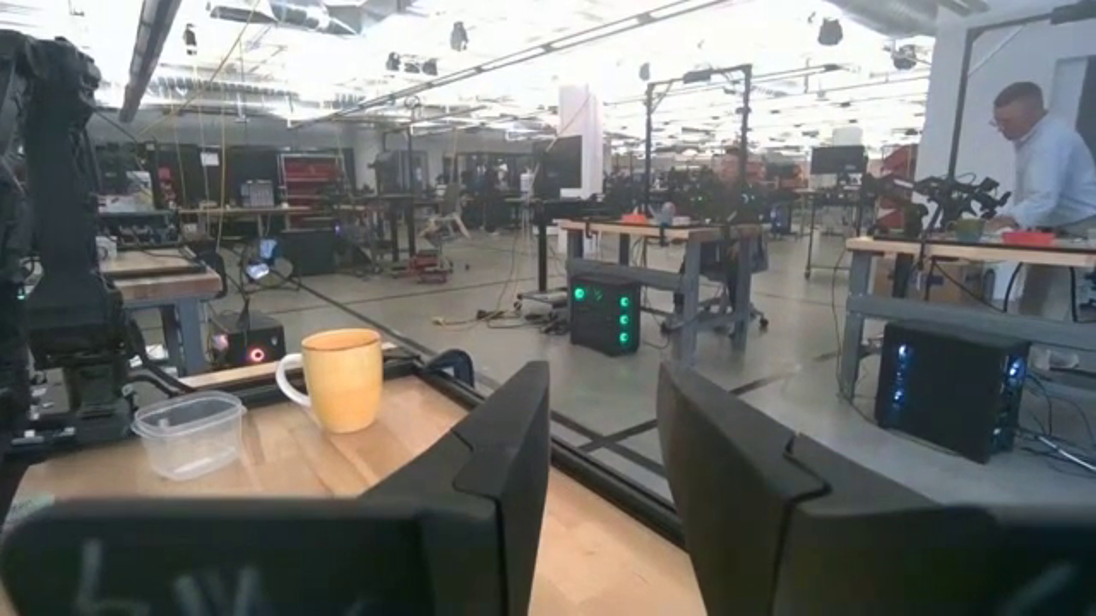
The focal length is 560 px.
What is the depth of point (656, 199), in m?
3.865
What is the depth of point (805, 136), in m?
4.893
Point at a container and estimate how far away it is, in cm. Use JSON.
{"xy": [184, 426], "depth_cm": 51.4}
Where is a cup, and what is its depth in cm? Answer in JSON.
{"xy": [339, 358], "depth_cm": 59.5}
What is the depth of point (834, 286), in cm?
454.3
